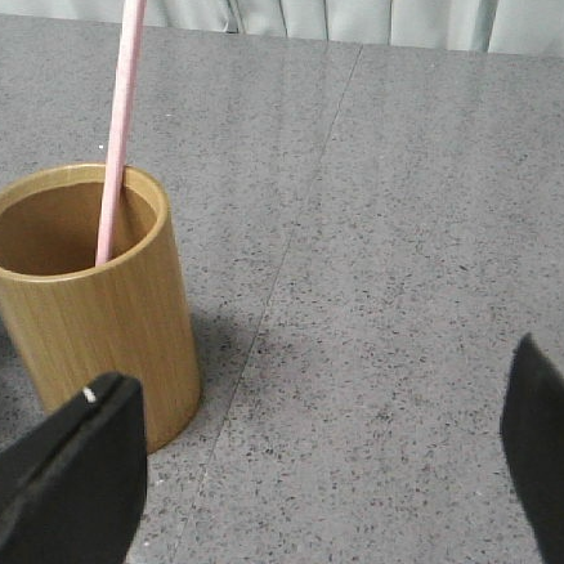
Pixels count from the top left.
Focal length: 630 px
**Question:** The bamboo cylinder: left or right of the hand?
**Answer:** Left.

**Question:** After going 27 centimetres forward, am I still short of the bamboo cylinder?
**Answer:** No.

